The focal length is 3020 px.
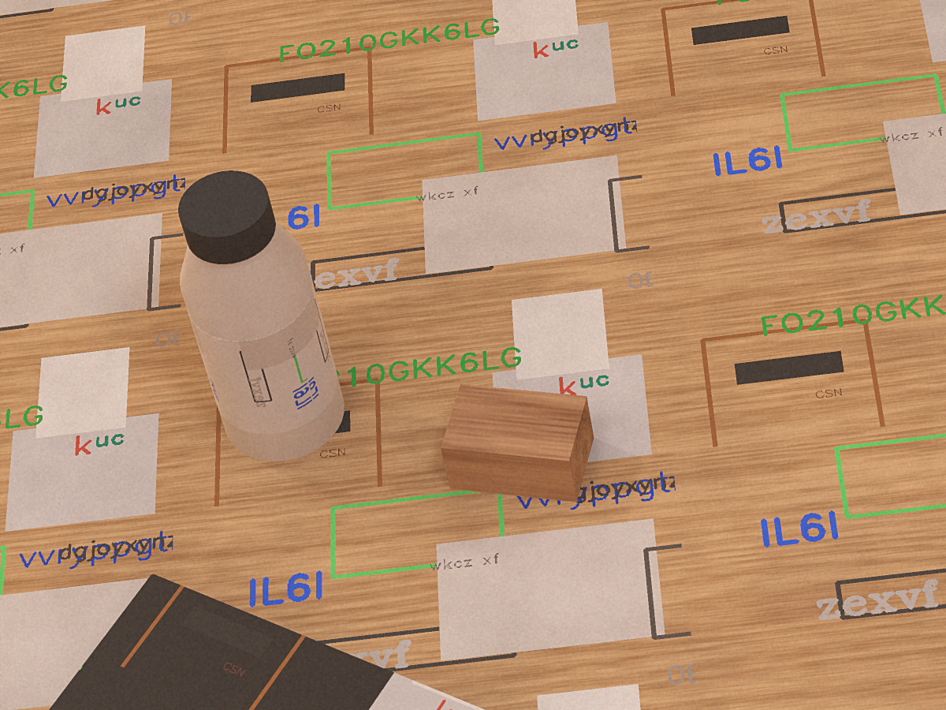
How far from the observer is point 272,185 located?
1.139m

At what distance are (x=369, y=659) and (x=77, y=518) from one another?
0.125 meters

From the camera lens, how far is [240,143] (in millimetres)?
1157

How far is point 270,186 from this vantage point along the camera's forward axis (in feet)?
3.738

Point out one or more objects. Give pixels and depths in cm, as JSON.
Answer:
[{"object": "bottle", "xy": [257, 320], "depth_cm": 99.5}]

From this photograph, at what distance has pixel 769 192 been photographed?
1.101m

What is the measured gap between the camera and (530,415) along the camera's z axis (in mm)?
1018

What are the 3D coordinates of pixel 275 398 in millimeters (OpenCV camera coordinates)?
(-67, 15, 1025)

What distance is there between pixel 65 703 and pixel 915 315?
1.060 feet

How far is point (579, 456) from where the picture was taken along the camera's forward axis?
1.018 meters

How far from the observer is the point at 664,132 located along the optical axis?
1.129 m

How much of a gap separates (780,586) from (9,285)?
0.323 m

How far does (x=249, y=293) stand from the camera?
3.248 ft

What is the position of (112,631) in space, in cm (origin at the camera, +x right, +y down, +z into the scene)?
(-11.8, 9.0, 98.4)

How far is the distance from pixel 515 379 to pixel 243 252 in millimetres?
126

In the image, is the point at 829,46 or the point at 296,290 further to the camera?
the point at 829,46

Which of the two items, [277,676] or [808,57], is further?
[808,57]

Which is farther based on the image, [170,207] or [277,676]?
[170,207]
